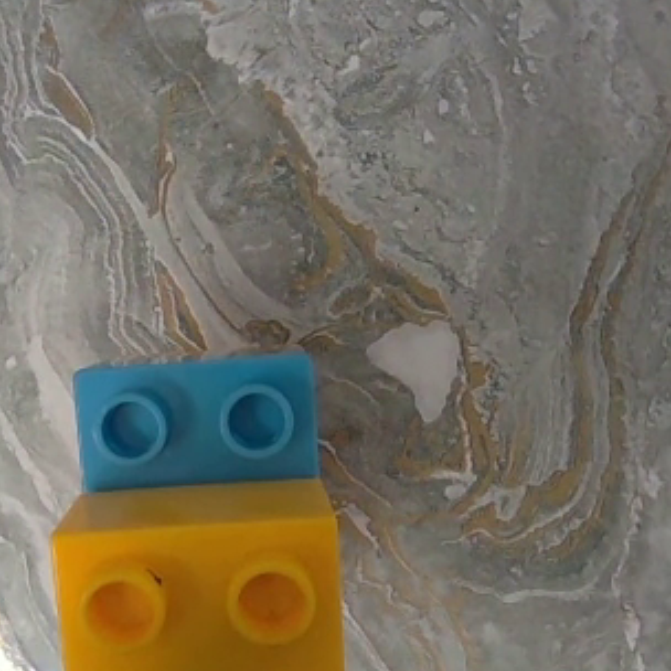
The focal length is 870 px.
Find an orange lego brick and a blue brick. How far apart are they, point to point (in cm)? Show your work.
Orange lego brick: at (199, 592), depth: about 10.9 cm
Blue brick: at (208, 418), depth: about 12.5 cm
Offset in the image plane: about 2.2 cm
Depth offset = 12.5 - 10.9 = 1.6 cm
Straight-line distance = sqrt(offset in the image plane^2 + depth offset^2) = sqrt(2.2^2 + 1.6^2) = 2.7 cm
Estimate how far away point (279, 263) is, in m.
0.186
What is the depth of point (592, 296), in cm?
18.4
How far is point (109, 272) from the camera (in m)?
0.188
